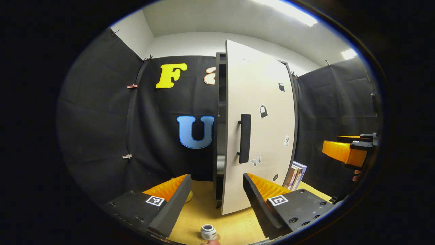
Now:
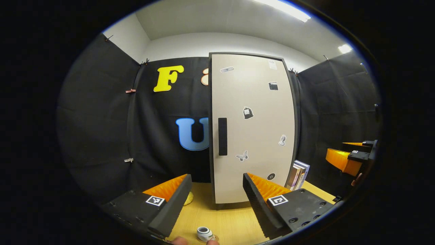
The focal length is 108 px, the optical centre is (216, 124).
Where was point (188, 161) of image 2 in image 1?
[187, 160]
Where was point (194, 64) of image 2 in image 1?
[197, 63]
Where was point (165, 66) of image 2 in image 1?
[168, 63]
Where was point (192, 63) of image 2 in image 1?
[196, 62]
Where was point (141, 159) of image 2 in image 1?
[139, 156]
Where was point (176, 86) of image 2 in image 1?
[179, 83]
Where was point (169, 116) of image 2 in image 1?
[170, 113]
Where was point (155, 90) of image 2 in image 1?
[157, 86]
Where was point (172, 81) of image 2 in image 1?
[175, 78]
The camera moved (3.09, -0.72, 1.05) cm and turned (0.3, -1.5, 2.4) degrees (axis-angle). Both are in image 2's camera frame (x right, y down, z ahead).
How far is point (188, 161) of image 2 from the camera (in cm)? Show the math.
In image 1: (187, 160)
Lens distortion: too large to triangulate
Depth by eye ≈ 87.2 cm
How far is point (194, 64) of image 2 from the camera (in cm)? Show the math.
In image 1: (197, 63)
Lens distortion: too large to triangulate
Depth by eye ≈ 95.2 cm
